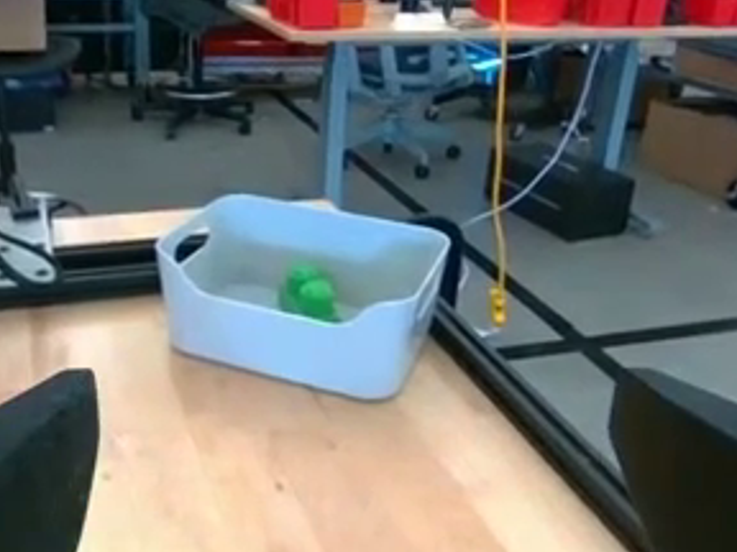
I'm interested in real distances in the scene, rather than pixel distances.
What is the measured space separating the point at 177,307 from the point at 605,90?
9.794 ft

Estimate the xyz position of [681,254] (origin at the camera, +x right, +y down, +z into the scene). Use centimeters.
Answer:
(109.3, -7.9, 305.9)

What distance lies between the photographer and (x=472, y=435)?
0.541 m

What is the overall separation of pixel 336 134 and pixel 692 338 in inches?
51.08

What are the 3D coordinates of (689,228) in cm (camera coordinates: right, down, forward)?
(120.9, -18.3, 330.2)

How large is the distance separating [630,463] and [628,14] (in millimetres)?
2931

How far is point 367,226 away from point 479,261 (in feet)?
7.298

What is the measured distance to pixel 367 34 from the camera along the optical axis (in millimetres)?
2420

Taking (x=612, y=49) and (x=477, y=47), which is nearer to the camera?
(x=612, y=49)

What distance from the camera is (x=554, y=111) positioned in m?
3.981

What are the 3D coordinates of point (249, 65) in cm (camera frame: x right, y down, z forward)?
(-63.4, -110.9, 427.8)

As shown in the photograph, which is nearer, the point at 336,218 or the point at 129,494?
the point at 129,494

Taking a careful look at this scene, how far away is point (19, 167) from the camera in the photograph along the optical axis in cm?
317.2

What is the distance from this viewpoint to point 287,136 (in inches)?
149.53

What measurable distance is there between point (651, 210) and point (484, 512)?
10.409ft

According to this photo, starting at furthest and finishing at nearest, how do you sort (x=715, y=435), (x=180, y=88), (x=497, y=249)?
(x=180, y=88) → (x=497, y=249) → (x=715, y=435)

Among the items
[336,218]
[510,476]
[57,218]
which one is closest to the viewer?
[510,476]

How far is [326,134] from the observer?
113.67 inches

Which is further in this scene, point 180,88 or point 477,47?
point 180,88

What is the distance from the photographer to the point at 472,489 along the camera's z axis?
0.495 meters

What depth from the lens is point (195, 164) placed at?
3334 mm

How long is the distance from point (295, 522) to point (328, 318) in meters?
0.209

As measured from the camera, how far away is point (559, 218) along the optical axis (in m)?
3.129
